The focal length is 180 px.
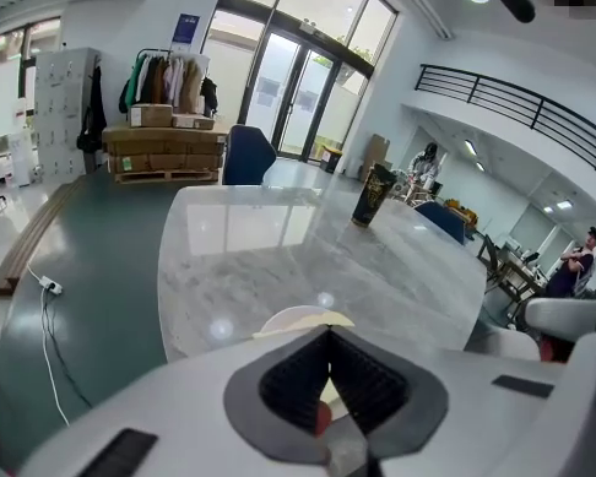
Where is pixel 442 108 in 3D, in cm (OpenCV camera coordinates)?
(315.4, -298.4, 286.0)

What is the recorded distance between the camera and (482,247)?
161.5 centimetres

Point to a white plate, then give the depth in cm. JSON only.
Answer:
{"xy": [281, 318], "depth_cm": 25.0}

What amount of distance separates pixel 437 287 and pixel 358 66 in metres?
4.78

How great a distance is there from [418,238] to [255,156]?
1124mm

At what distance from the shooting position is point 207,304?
0.802 ft

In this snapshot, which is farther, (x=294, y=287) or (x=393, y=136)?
(x=393, y=136)

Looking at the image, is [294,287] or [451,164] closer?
[294,287]

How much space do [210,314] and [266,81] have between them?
4.08 m

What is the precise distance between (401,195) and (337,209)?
217.5cm

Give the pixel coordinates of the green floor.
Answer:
(93, 249)

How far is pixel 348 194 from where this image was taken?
773 millimetres

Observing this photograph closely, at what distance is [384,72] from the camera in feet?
9.67

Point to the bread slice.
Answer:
(331, 320)

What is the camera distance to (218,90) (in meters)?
2.67

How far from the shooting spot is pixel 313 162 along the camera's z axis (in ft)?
14.12

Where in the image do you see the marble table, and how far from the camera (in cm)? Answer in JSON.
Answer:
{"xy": [299, 244], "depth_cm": 40.6}

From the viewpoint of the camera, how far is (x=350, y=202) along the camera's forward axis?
697mm

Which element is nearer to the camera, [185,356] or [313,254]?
[185,356]

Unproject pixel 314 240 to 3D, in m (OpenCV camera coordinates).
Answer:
(0.038, 0.006, 0.432)

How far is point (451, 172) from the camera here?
5.23 m
